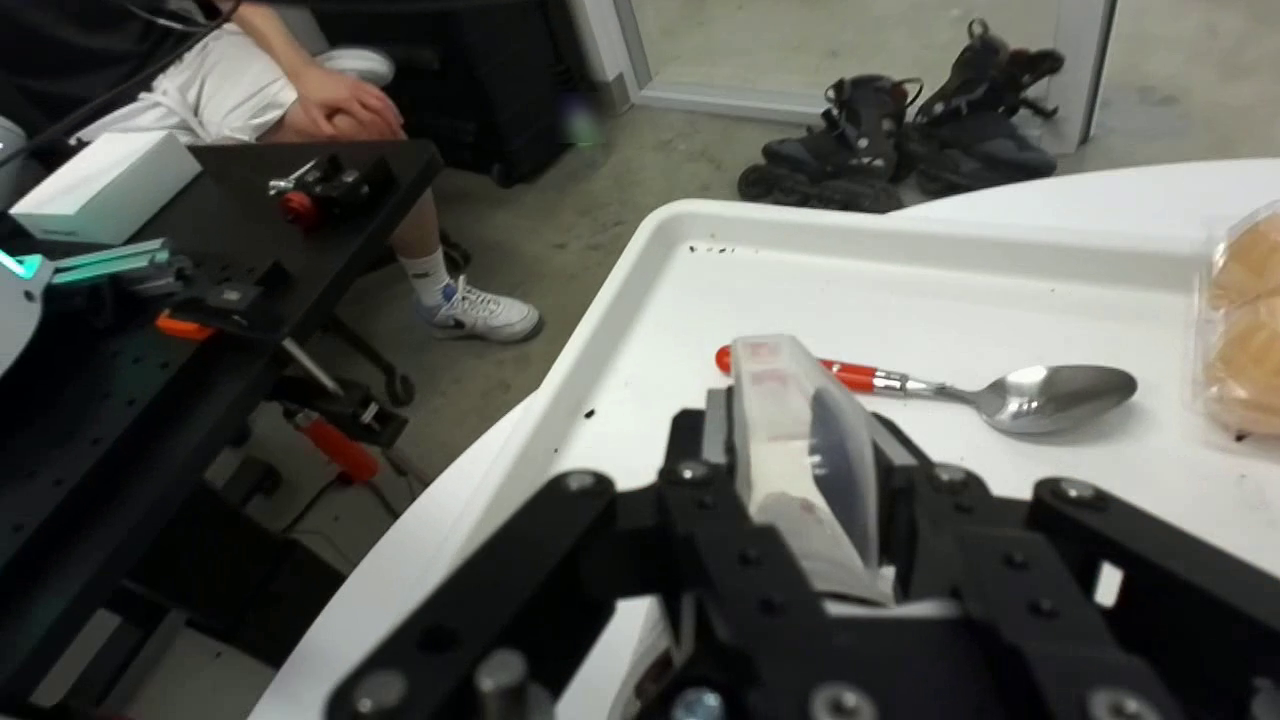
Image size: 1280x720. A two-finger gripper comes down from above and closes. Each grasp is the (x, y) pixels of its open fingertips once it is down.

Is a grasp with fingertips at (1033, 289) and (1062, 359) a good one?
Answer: No

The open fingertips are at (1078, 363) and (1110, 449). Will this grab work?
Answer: Yes

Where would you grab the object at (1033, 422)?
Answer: [[1040, 362], [1073, 453]]

